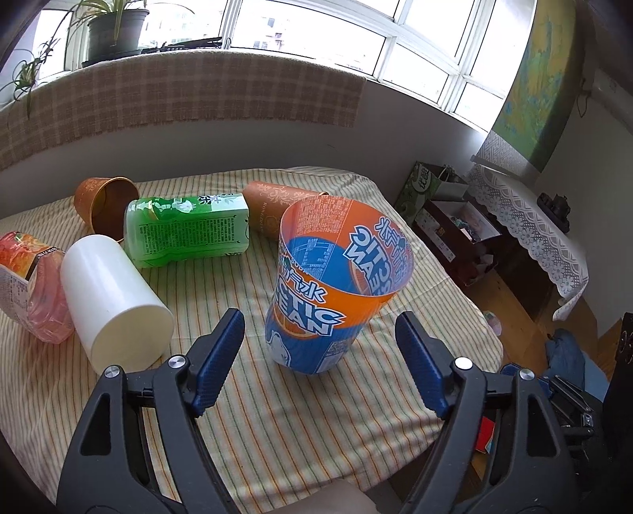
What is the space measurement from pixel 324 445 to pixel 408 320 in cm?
12.0

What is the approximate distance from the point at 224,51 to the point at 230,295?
0.384m

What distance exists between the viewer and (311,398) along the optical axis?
160mm

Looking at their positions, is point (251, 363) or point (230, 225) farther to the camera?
point (230, 225)

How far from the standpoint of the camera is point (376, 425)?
149 millimetres

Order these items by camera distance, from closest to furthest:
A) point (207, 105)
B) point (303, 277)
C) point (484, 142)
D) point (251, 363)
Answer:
point (303, 277)
point (251, 363)
point (207, 105)
point (484, 142)

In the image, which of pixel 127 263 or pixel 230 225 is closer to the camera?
pixel 127 263

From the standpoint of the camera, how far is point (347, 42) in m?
0.944

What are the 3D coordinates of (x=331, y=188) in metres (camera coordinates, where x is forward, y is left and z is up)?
(0.365, -0.022, 0.095)

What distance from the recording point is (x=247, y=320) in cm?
19.4

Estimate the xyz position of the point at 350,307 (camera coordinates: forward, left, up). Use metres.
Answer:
(0.093, -0.013, -0.022)

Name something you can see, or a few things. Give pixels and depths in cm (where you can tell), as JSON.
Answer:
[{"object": "pink bottle", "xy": [36, 289]}, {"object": "striped tablecloth", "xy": [277, 415], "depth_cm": 14.4}, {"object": "copper cup", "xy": [105, 206]}, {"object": "green tea bottle", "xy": [186, 229], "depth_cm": 18.6}, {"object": "orange-and-blue Arctic Ocean cup", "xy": [336, 285]}, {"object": "brown patterned cup", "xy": [277, 210]}]

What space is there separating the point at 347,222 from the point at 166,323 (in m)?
0.138

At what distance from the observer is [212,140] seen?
15.27 inches

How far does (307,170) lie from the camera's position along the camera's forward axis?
395 mm

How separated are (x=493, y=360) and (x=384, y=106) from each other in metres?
0.552

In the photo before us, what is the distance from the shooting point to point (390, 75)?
3.856 feet

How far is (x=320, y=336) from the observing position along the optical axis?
4.63 inches
